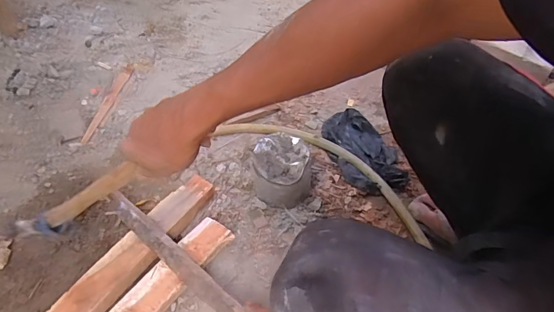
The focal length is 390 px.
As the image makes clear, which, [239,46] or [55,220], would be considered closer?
[55,220]

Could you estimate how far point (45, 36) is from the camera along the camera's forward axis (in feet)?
3.662

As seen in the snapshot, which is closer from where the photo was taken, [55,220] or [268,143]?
[55,220]

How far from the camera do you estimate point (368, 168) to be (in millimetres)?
779

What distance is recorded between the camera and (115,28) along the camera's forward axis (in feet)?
3.766

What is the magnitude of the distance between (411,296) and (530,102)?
24.4 centimetres

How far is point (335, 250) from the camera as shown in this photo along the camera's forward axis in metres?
0.298

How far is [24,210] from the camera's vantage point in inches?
30.24

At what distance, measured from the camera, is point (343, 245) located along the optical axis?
30.1cm

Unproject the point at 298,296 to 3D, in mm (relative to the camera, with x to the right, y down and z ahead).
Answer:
(17, 105, 297)

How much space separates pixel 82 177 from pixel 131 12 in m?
0.634

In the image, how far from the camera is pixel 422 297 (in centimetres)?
28.6

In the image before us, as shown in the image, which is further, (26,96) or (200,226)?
(26,96)

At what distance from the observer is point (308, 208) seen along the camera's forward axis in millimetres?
738

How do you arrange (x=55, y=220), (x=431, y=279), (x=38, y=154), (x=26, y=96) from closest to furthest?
1. (x=431, y=279)
2. (x=55, y=220)
3. (x=38, y=154)
4. (x=26, y=96)

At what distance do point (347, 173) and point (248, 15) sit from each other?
2.147ft

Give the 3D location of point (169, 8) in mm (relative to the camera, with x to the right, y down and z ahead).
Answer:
(-341, -469, 1208)

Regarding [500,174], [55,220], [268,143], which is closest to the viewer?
[500,174]

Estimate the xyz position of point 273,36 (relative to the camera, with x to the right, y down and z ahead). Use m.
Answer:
(-0.003, -0.107, 0.339)

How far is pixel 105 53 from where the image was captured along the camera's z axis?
1073 mm

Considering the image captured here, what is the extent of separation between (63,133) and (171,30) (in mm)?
442

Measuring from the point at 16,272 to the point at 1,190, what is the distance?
7.85 inches

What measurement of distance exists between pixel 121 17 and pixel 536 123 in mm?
1170
